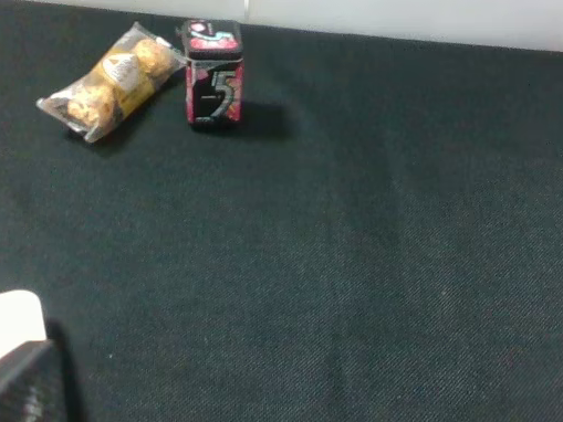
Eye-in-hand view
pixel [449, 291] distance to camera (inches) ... 18.4
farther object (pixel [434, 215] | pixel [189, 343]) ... pixel [434, 215]
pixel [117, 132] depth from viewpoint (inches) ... 21.2
